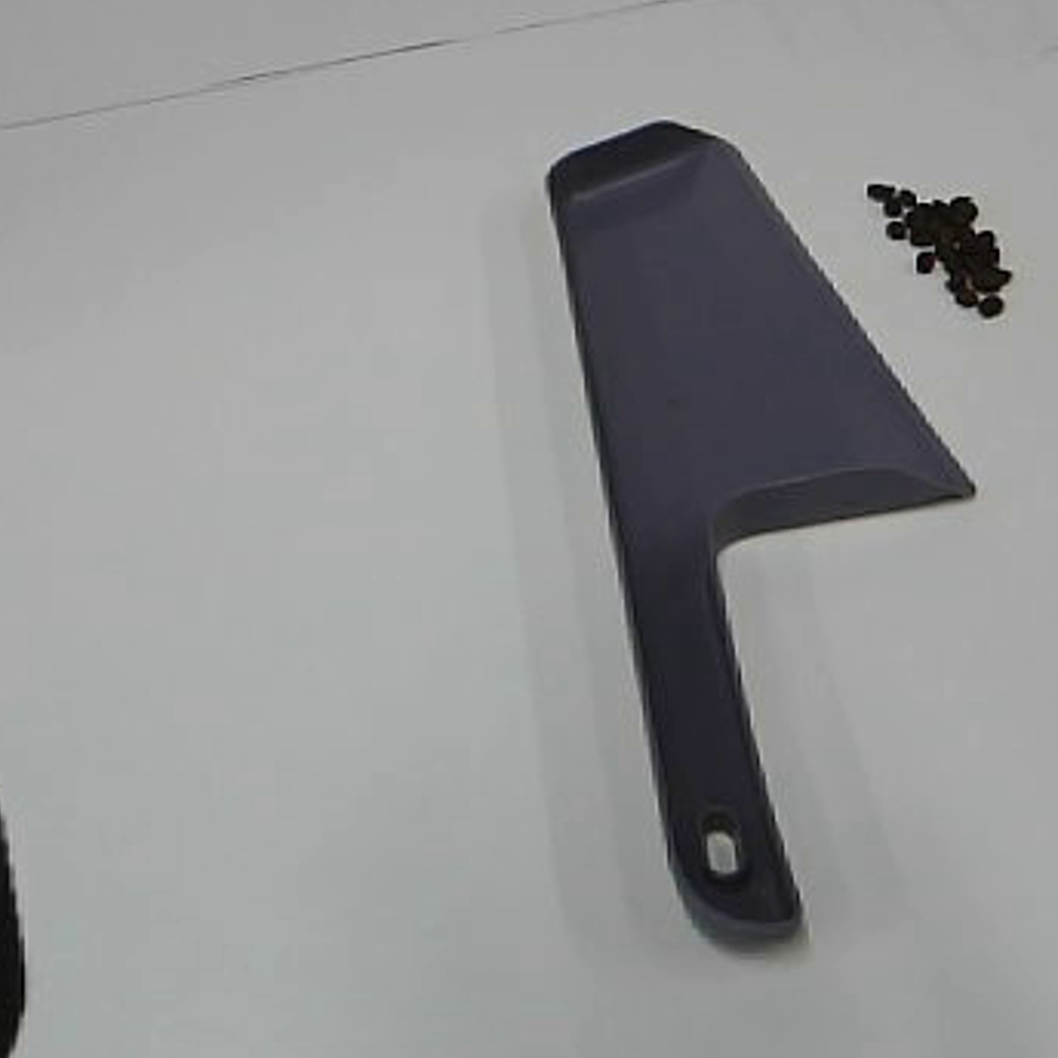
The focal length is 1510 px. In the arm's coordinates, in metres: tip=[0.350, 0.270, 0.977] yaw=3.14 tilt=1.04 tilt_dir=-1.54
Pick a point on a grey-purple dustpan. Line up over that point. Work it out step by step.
Grey-purple dustpan: at (730, 419)
Going straight down, the gripper lands: below the picture
Offset right in the picture ≈ 0.030 m
Offset up in the picture ≈ 0.292 m
Picture right, in the arm's axes = (cos(yaw), sin(yaw)) = (cos(3.14), sin(3.14)) = (-1.000, 0.002)
Picture up, in the arm's axes = (-sin(yaw), cos(yaw)) = (-0.002, -1.000)
Move = offset right · picture right + offset up · picture up = 0.030 · (-1.000, 0.002) + 0.292 · (-0.002, -1.000) = (-0.031, -0.292) m
New position = tip + move = (0.350, 0.270) + (-0.031, -0.292) = (0.319, -0.022) m
Distance to move = √((-0.031)² + (-0.292)²) = 0.294 m
Lined up to begin with (within 0.02 m)? 0.294 ≥ 0.02, so no
